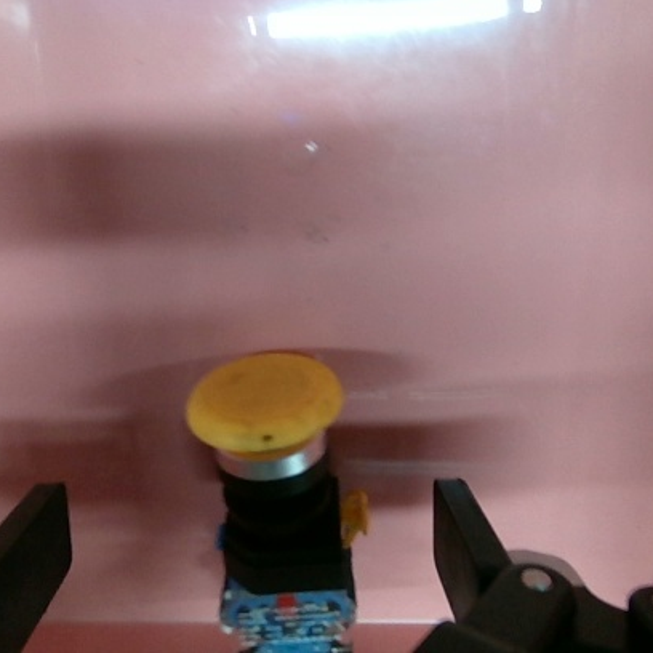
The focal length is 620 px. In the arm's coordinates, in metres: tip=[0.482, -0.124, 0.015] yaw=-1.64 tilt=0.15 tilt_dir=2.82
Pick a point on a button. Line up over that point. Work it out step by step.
Button: at (266, 503)
Going straight down, the gripper lands at: (252, 496)
Offset right in the picture ≈ 0.005 m
Offset up in the picture ≈ 0.003 m
Picture right, in the arm's axes = (cos(yaw), sin(yaw)) = (cos(-1.64), sin(-1.64)) = (-0.069, -0.998)
Picture up, in the arm's axes = (-sin(yaw), cos(yaw)) = (0.998, -0.069)
Move = offset right × picture right + offset up × picture up = 0.005 × (-0.069, -0.998) + 0.003 × (0.998, -0.069) = (0.003, -0.005) m
Goal = tip + move = (0.482, -0.124) + (0.003, -0.005) = (0.485, -0.129) m
Length of the move = √(0.003² + (-0.005)²) = 0.006 m
Lined up already (within 0.02 m)? 0.006 < 0.02, so yes
